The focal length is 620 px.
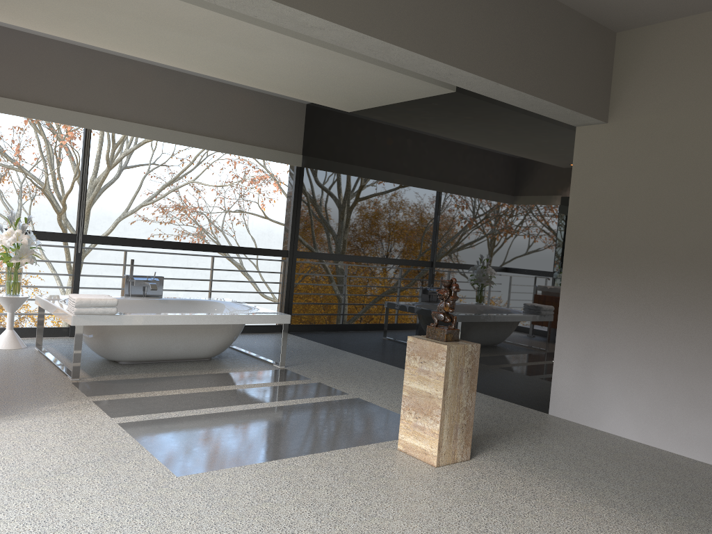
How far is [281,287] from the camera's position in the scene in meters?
12.1

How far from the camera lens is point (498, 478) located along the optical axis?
3.40 metres

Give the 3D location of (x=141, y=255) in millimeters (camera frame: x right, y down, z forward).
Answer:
(-2893, -72, 8316)

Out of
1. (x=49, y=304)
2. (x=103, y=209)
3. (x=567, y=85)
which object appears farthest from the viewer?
(x=103, y=209)

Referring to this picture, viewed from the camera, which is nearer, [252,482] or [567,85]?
[252,482]

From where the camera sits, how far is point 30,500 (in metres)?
2.64

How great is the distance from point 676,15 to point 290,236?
504 centimetres

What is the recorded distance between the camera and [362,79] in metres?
5.82

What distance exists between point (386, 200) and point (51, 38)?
3.75 metres

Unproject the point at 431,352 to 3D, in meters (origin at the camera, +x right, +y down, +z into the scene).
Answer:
(0.44, 0.53, 3.56)

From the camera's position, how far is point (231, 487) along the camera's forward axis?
297 centimetres

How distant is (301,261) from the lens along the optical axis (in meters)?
7.91

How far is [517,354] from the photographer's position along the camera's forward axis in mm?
5230

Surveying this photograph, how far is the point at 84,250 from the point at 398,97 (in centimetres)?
1517

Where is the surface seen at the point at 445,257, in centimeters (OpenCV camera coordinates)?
(86, -3, 595)

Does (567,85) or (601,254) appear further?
(601,254)

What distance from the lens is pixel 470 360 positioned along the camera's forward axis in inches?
142

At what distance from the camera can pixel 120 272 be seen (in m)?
8.11

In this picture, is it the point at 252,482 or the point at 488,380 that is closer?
the point at 252,482

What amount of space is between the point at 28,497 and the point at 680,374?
3932mm

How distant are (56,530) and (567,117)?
4121mm

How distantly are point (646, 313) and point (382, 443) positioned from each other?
2.13 metres

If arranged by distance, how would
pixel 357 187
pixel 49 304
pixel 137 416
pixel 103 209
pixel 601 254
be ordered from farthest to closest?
pixel 103 209 → pixel 357 187 → pixel 49 304 → pixel 601 254 → pixel 137 416
